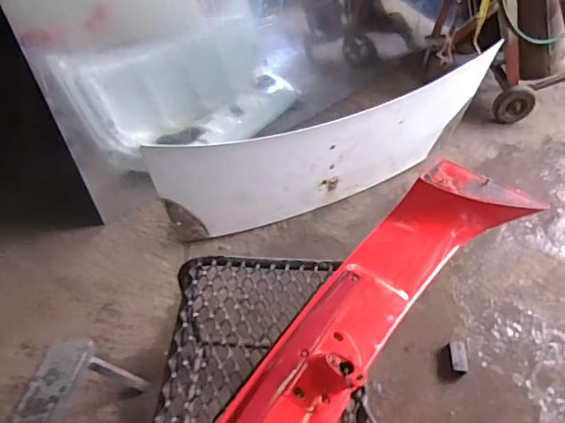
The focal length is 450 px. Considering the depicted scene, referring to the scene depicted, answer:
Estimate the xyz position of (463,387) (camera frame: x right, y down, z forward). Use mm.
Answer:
(559, 547, 1406)

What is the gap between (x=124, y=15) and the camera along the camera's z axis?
62.64 inches

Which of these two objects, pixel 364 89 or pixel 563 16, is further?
pixel 364 89

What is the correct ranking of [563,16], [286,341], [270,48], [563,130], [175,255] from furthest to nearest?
[270,48]
[563,130]
[563,16]
[175,255]
[286,341]

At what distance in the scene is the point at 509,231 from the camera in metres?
1.859

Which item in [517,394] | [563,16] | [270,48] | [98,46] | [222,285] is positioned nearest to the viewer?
[222,285]

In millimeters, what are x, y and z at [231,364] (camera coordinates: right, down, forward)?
(-100, 301, 891)

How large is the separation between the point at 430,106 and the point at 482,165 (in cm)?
57.3

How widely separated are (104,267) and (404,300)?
124.9 centimetres

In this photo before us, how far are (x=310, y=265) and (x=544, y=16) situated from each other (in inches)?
70.83

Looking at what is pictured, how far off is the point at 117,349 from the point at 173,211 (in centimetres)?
48.2

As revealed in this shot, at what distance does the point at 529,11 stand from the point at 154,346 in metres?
2.081

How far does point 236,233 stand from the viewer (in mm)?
1836

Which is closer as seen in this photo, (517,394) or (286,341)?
(286,341)

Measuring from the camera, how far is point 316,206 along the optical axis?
1.864 metres

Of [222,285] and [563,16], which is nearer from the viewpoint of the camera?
[222,285]

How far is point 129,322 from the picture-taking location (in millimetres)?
1613

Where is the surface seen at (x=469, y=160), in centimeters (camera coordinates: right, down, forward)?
(88.5, -24.4, 214.9)

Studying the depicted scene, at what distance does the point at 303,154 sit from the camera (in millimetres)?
1619

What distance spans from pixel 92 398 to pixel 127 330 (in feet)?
0.782

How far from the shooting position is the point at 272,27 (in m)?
2.712

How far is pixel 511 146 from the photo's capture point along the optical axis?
231.1 cm

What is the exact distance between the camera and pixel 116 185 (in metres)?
1.879
